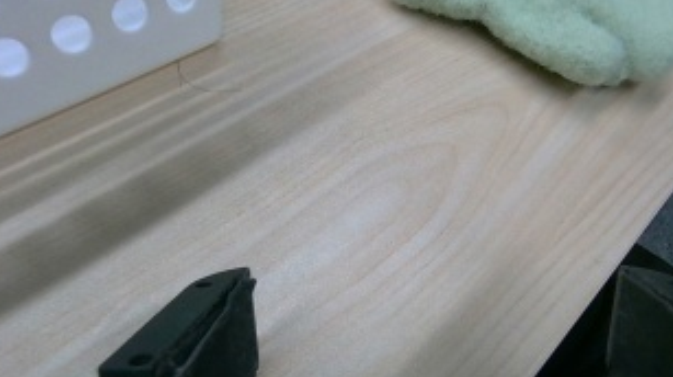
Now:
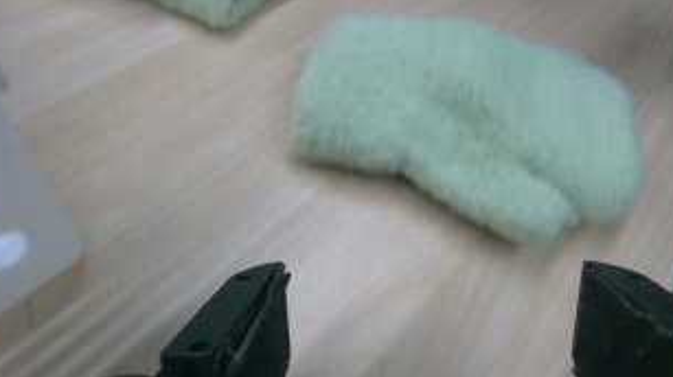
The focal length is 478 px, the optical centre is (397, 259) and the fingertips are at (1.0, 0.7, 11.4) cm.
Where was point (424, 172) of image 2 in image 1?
[500, 16]
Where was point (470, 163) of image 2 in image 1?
[539, 12]
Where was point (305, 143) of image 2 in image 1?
out of view
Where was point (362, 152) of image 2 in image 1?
out of view
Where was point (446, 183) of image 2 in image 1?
[517, 27]
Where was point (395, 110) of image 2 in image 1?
out of view
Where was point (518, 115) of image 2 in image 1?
out of view
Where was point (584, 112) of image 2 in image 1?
out of view
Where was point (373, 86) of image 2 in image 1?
out of view
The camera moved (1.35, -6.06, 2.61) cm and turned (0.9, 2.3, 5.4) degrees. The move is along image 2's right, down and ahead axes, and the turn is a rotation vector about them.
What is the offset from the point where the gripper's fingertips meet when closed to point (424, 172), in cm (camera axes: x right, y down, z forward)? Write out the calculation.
Same point in image 1: (500, 16)
Lens distortion: small
Corrected for the turn = (500, 16) rotated by (-0.9, -2.3, -5.4) degrees = (457, 19)
Disparity in y = 19 - 172 = -153 px
Pixels from centre = 19 - 259 = -240 px
Depth = (focal length * move down - pixels from centre * move ahead) / disparity = (478 * (-6.06) - (-240) * 2.61) / (-153) = (-2896.68 - (-626.4)) / (-153) = -2270.28 / (-153) = 14.8 cm
Right of the camera = (x - centre x) * depth / focal length = (424 - 397) * 14.8 / 478 = 0.8 cm
Down from the camera = (y - centre y) * depth / focal length = (172 - 259) * 14.8 / 478 = -2.7 cm
Offset = (right, down, depth) - fingertips = (0.8, -2.7, 14.8) - (1.0, 0.7, 11.4) = (-0.2, -3.4, 3.4) cm
Would the fingertips close on that exact spot? no
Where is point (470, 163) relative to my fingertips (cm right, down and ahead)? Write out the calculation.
Same point in image 1: (539, 12)
Lens distortion: small
Corrected for the turn = (539, 12) rotated by (-0.9, -2.3, -5.4) degrees = (494, 13)
Disparity in y = 13 - 163 = -150 px
Pixels from centre = 13 - 259 = -246 px
Depth = (focal length * move down - pixels from centre * move ahead) / disparity = (478 * (-6.06) - (-246) * 2.61) / (-150) = (-2896.68 - (-642.06)) / (-150) = -2254.62 / (-150) = 15.0 cm
Right of the camera = (x - centre x) * depth / focal length = (470 - 397) * 15.0 / 478 = 2.3 cm
Down from the camera = (y - centre y) * depth / focal length = (163 - 259) * 15.0 / 478 = -3.0 cm
Offset = (right, down, depth) - fingertips = (2.3, -3.0, 15.0) - (1.0, 0.7, 11.4) = (1.3, -3.7, 3.6) cm
Would the fingertips close on that exact spot? no
